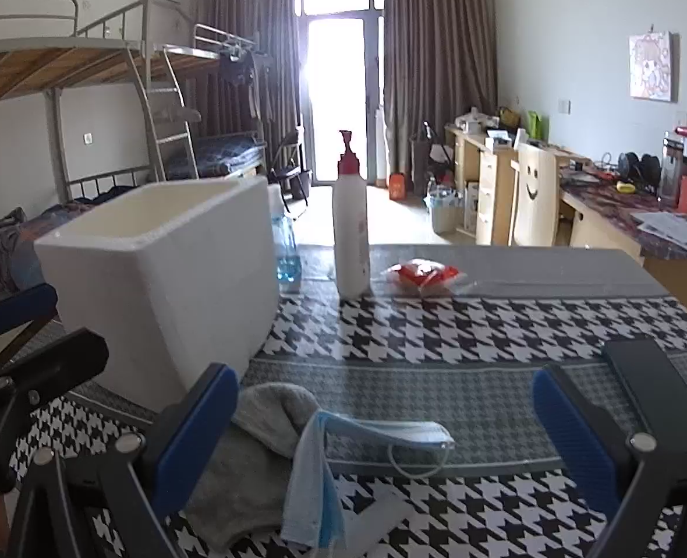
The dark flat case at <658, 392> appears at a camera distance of 21.5 centimeters.
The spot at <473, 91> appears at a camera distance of 320.0 centimeters.
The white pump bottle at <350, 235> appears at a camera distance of 40.3 centimeters.
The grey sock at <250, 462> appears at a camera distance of 20.6 centimeters.
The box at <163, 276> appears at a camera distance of 20.9 centimeters.
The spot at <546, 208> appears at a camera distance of 99.0 centimeters.
